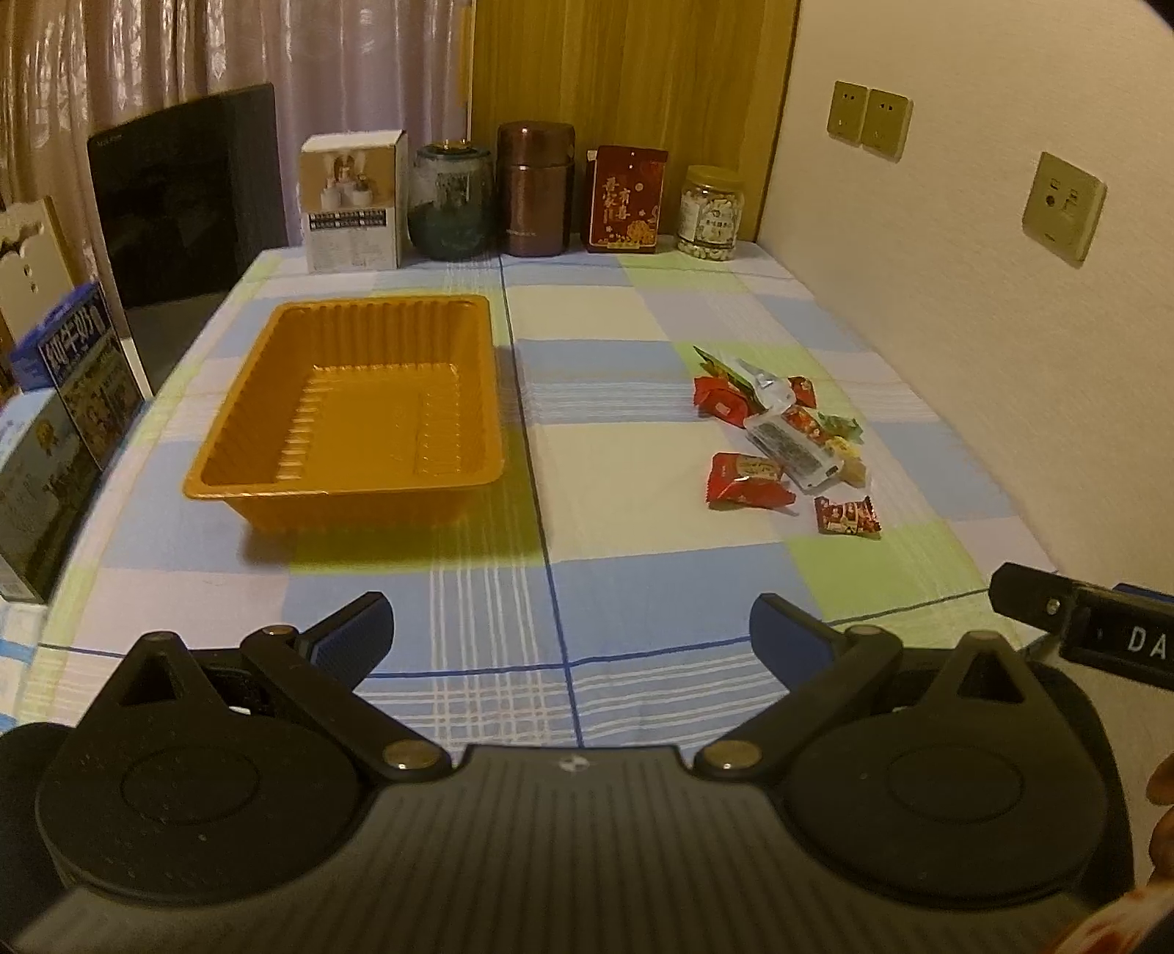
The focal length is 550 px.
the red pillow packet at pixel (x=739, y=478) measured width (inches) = 1.5
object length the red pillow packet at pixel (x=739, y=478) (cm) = 5.7
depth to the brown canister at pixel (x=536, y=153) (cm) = 66.5
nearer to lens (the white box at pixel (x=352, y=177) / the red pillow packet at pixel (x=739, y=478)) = red pillow packet
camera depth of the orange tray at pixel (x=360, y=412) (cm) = 46.3
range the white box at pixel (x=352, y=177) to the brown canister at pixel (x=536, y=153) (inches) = 9.8
